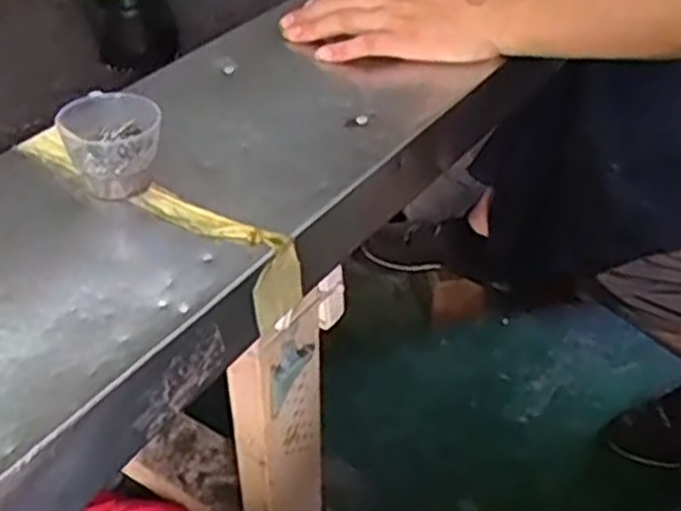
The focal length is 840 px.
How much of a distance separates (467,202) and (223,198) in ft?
3.181

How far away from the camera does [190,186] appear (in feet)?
1.855

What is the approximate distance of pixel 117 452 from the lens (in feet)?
1.446

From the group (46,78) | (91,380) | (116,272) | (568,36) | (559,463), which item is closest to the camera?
(91,380)

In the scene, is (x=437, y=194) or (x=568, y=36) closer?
(x=568, y=36)

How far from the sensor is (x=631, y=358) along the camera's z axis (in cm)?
136.9

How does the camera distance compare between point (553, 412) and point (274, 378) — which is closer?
point (274, 378)

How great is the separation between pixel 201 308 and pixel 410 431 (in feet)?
2.817

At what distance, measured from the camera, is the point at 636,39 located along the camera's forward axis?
0.638 meters

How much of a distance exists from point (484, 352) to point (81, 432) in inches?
40.07

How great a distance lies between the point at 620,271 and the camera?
0.918 meters

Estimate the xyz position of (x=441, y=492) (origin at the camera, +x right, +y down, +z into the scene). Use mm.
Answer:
(144, 337, 1199)

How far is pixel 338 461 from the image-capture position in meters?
1.211

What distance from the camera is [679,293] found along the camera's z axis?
927 millimetres

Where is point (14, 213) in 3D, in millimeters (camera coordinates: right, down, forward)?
(-208, -27, 540)

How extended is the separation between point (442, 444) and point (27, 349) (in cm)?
90.5

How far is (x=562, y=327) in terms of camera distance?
139.9 centimetres

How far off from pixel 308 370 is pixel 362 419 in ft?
1.347

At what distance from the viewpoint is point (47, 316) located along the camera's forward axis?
469 millimetres

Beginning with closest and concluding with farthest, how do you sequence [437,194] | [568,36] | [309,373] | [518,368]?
1. [568,36]
2. [309,373]
3. [518,368]
4. [437,194]

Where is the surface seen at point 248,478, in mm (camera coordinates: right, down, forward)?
(-101, 245, 929)

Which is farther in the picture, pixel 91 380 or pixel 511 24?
pixel 511 24

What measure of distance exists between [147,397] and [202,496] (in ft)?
2.172
